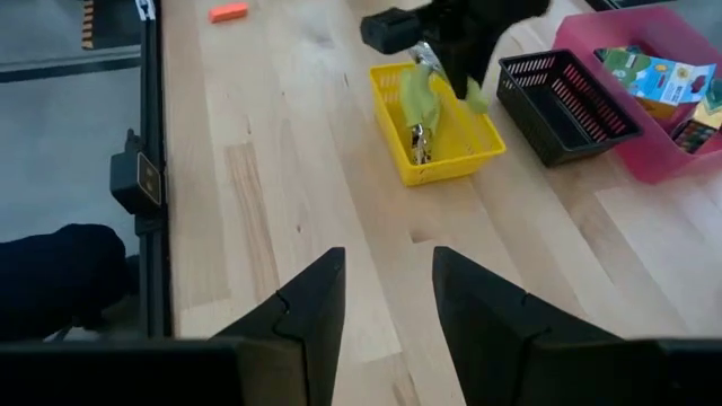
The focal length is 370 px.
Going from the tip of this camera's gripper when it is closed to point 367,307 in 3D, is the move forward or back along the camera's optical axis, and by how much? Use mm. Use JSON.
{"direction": "forward", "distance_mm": 234}

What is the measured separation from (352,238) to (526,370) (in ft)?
1.051

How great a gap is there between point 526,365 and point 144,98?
20.05 inches

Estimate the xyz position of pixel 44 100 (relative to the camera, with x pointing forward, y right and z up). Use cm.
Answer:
(150.1, -130.1, 41.5)

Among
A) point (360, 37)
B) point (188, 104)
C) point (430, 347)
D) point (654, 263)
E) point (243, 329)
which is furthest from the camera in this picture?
point (360, 37)

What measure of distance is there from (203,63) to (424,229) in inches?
14.55

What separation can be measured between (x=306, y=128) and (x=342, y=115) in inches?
1.95

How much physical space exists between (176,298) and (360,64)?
375 millimetres

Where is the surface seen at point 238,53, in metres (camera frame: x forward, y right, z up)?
(0.508, -0.168, 0.206)

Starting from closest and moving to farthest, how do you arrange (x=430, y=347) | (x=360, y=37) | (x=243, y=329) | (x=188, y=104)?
(x=243, y=329)
(x=430, y=347)
(x=188, y=104)
(x=360, y=37)

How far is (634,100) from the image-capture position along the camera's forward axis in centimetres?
42.4

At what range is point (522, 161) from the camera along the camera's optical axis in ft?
1.472

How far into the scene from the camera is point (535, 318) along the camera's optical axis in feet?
0.210

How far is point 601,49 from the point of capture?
505mm

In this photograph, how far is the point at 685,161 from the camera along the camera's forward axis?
1.313 feet

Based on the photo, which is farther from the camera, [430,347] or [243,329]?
[430,347]

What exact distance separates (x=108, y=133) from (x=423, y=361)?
5.139 feet

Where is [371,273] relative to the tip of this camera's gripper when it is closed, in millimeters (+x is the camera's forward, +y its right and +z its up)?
(250, 2, -52)

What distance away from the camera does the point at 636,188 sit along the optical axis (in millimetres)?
440

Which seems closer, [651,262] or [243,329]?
[243,329]

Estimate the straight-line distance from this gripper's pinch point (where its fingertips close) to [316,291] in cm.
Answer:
4.0

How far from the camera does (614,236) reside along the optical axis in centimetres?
40.3

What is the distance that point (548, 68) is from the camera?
0.496m

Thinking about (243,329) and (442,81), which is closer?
(243,329)

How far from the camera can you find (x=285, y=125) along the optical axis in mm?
449

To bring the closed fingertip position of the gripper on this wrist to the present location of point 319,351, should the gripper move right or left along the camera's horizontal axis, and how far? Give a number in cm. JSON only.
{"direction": "left", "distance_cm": 1.8}

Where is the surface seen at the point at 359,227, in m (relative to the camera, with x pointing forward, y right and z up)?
(0.385, 0.000, -0.027)
